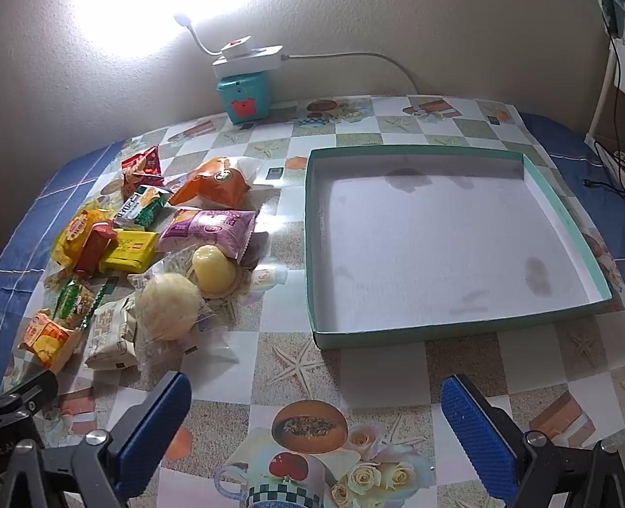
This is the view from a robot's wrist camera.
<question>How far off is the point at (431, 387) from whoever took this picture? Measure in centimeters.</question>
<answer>19.5 centimeters.</answer>
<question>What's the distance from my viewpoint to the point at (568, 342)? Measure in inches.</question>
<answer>7.6 inches.</answer>
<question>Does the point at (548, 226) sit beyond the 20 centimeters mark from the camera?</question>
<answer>Yep.</answer>
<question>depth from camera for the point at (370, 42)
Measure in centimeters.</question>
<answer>43.5 centimeters.</answer>
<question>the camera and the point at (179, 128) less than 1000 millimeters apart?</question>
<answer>Yep.</answer>
